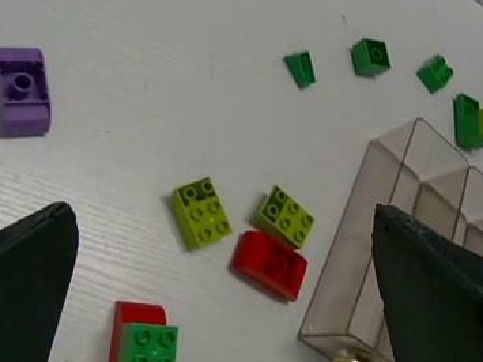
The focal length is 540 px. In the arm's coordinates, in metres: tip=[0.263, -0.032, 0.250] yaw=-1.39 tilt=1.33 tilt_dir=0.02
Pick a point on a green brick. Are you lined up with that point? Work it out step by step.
Green brick: at (147, 351)
Where the gripper would land, going straight down: (28, 305)
Gap right in the picture ≈ 0.068 m
Gap up in the picture ≈ -0.027 m
Picture right, in the arm's axes = (cos(yaw), sin(yaw)) = (cos(-1.39), sin(-1.39)) = (0.180, -0.984)
Picture up, in the arm's axes = (-sin(yaw), cos(yaw)) = (0.984, 0.180)
Move = gap right × picture right + gap up × picture up = 0.068 × (0.180, -0.984) + (-0.027) × (0.984, 0.180) = (-0.014, -0.072) m
New position = tip + move = (0.263, -0.032) + (-0.014, -0.072) = (0.249, -0.104) m
Length of the move = √((-0.014)² + (-0.072)²) = 0.073 m
Lined up (within 0.02 m)? 0.073 ≥ 0.02, so no
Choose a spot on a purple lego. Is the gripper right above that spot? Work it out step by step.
Purple lego: at (23, 110)
Where the gripper would land, going straight down: (28, 305)
Gap right in the picture ≈ -0.027 m
Gap up in the picture ≈ 0.120 m
Picture right, in the arm's axes = (cos(yaw), sin(yaw)) = (cos(-1.39), sin(-1.39)) = (0.180, -0.984)
Picture up, in the arm's axes = (-sin(yaw), cos(yaw)) = (0.984, 0.180)
Move = gap right × picture right + gap up × picture up = -0.027 × (0.180, -0.984) + 0.120 × (0.984, 0.180) = (0.113, 0.048) m
New position = tip + move = (0.263, -0.032) + (0.113, 0.048) = (0.376, 0.016) m
Length of the move = √(0.113² + 0.048²) = 0.123 m
Lined up (within 0.02 m)? 0.123 ≥ 0.02, so no
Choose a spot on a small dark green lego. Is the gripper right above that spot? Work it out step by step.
Small dark green lego: at (370, 61)
Where the gripper would land, going straight down: (28, 305)
Gap right in the picture ≈ 0.293 m
Gap up in the picture ≈ 0.264 m
Picture right, in the arm's axes = (cos(yaw), sin(yaw)) = (cos(-1.39), sin(-1.39)) = (0.180, -0.984)
Picture up, in the arm's axes = (-sin(yaw), cos(yaw)) = (0.984, 0.180)
Move = gap right × picture right + gap up × picture up = 0.293 × (0.180, -0.984) + 0.264 × (0.984, 0.180) = (0.313, -0.241) m
New position = tip + move = (0.263, -0.032) + (0.313, -0.241) = (0.576, -0.273) m
Length of the move = √(0.313² + (-0.241)²) = 0.395 m
Lined up (within 0.02 m)? 0.395 ≥ 0.02, so no
